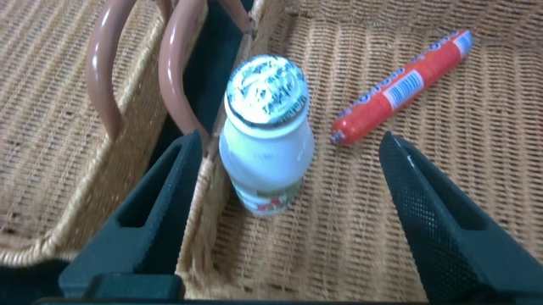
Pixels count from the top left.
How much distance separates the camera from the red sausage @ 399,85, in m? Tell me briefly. The red sausage @ 399,85 has a depth from the camera of 0.241 m.
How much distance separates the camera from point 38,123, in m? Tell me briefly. Point 38,123 has a depth from the camera of 0.266 m.
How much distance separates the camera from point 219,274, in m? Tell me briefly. Point 219,274 has a depth from the camera of 0.210 m.
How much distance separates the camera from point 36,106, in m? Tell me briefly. Point 36,106 has a depth from the camera of 0.272 m.
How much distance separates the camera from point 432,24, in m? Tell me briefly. Point 432,24 has a depth from the camera of 0.284 m.
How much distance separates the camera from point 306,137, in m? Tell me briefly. Point 306,137 has a depth from the camera of 0.137 m.
